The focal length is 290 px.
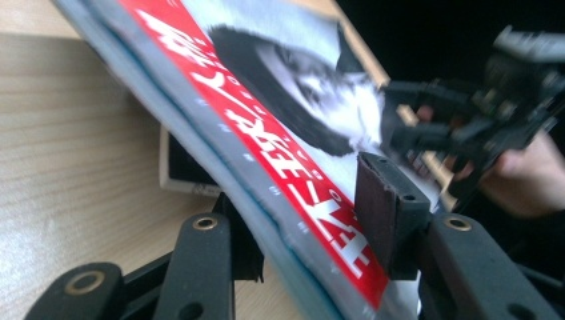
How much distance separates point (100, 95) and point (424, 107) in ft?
0.927

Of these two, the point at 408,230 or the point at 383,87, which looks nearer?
the point at 408,230

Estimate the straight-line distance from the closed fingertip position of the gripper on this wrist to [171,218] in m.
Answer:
0.090

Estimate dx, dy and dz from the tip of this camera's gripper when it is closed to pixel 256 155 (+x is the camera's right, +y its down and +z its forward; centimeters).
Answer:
(-2.0, -0.9, -0.3)

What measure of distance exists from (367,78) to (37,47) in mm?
254

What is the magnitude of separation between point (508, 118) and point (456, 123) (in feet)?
0.140

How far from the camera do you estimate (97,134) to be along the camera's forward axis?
157mm

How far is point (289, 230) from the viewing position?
0.079 metres

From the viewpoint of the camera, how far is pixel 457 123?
27.5 centimetres

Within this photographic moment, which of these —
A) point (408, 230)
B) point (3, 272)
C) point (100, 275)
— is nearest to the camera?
point (100, 275)

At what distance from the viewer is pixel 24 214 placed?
0.122 m

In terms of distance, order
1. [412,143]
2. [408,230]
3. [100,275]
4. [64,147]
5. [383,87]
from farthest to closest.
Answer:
[383,87]
[412,143]
[64,147]
[408,230]
[100,275]

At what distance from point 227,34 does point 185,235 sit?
150 millimetres

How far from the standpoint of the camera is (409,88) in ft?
0.983

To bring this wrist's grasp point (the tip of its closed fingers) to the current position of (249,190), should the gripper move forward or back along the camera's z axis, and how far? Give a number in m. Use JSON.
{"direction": "back", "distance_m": 0.032}

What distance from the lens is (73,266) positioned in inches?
4.90

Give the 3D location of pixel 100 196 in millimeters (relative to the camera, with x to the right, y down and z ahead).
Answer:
(-91, 18, 144)

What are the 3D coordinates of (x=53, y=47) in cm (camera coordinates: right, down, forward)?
(-13.1, -6.4, 16.4)

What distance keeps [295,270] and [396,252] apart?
28mm

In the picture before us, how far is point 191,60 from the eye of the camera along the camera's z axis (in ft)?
0.370

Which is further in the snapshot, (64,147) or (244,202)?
(64,147)

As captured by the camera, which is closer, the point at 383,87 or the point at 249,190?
the point at 249,190

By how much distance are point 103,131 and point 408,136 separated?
215 millimetres

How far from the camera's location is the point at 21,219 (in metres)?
0.121

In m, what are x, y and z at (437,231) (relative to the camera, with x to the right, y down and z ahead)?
(0.036, 0.017, 0.067)

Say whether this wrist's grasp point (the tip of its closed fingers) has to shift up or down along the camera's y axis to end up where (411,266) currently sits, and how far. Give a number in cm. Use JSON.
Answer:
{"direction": "down", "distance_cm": 2.2}

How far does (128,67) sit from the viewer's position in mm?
88
